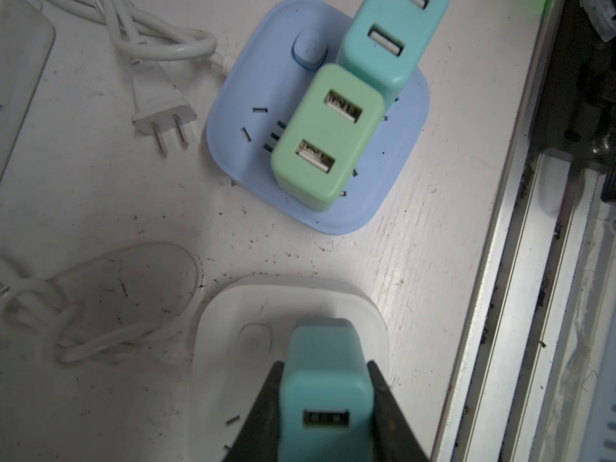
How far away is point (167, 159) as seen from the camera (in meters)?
0.16

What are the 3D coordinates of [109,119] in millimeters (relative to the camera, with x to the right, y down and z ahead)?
(-117, -62, 161)

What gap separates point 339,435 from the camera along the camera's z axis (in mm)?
72

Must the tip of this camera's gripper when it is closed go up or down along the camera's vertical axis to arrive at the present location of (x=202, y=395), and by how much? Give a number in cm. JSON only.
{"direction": "down", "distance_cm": 2.4}

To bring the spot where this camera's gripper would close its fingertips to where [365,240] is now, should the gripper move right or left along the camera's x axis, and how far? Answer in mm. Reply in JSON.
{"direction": "right", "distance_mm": 31}

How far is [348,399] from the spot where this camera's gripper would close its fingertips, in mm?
24

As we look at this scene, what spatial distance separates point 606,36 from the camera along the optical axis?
0.468 feet

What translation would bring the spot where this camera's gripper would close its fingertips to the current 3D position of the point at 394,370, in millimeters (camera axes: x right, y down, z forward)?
(49, 32, 65)

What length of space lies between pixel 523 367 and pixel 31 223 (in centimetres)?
31.1

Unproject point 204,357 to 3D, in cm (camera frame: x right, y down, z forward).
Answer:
(-4.9, 5.6, 12.8)

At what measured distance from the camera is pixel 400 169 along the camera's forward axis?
13.0 centimetres

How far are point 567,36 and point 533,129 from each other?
55 mm

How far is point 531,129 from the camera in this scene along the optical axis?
15.7 centimetres

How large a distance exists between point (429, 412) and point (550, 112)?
188 mm

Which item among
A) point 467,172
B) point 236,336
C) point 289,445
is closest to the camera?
point 289,445

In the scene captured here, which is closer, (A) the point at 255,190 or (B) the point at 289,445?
(B) the point at 289,445

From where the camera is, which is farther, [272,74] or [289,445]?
[272,74]

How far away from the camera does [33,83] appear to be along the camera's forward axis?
159 mm

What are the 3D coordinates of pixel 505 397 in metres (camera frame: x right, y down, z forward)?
(0.126, 0.099, 0.160)

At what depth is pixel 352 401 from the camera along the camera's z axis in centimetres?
7.2

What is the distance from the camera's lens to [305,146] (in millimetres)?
88

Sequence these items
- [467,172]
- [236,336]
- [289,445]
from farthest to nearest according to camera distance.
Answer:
[467,172] > [236,336] > [289,445]

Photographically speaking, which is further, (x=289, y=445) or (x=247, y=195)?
(x=247, y=195)

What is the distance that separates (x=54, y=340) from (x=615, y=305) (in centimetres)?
34.3

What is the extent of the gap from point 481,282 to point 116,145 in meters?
0.24

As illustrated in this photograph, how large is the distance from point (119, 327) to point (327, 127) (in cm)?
16.4

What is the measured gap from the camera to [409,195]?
158 millimetres
